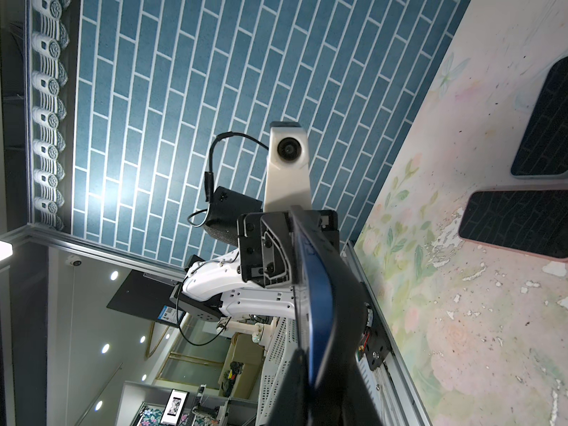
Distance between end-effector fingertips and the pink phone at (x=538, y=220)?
0.313 metres.
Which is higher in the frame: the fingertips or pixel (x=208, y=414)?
The fingertips.
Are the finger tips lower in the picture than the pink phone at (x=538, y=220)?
Yes.
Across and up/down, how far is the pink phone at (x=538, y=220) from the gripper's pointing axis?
Right: 0.253 metres, down: 0.034 metres.
